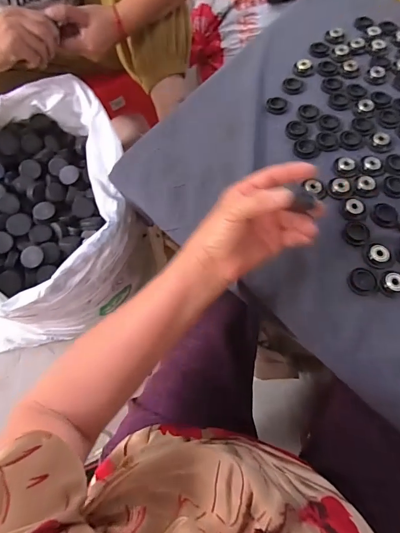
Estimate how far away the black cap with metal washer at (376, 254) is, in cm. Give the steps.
Opposite edges: (364, 255), (391, 255)
Actual size ≈ 3.3 cm
Size in the image = 391 - 364 = 27 px
Focal length ≈ 350 px
Distance = focal length · actual size / size in the image = 350 · 3.3 / 27 = 42.8 cm
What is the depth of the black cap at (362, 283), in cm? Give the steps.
Opposite edges: (347, 281), (377, 281)
Actual size ≈ 3.5 cm
Size in the image = 377 - 347 = 30 px
Distance = focal length · actual size / size in the image = 350 · 3.5 / 30 = 40.8 cm
